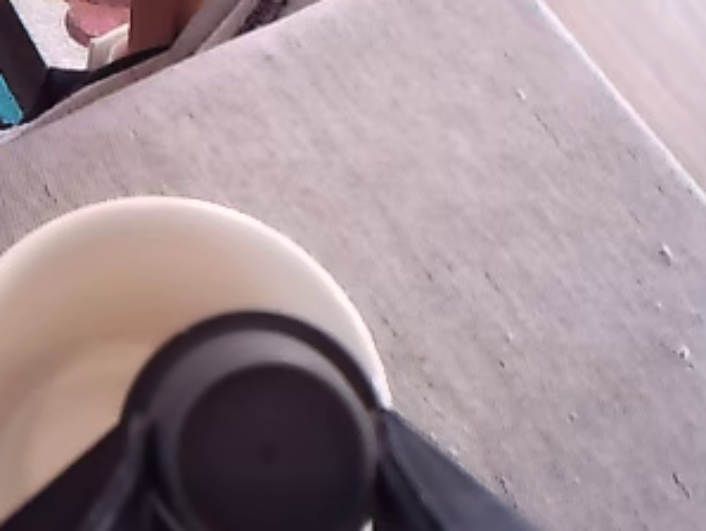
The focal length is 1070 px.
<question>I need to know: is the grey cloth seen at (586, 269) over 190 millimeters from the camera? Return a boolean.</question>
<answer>true</answer>
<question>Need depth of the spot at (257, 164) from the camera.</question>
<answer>296 millimeters</answer>
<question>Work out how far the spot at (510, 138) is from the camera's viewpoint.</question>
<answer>327 millimeters</answer>
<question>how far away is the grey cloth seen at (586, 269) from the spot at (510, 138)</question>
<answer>44 millimeters</answer>
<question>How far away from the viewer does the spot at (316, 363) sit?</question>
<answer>118 millimeters</answer>
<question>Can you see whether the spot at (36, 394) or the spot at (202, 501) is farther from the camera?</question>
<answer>the spot at (36, 394)</answer>
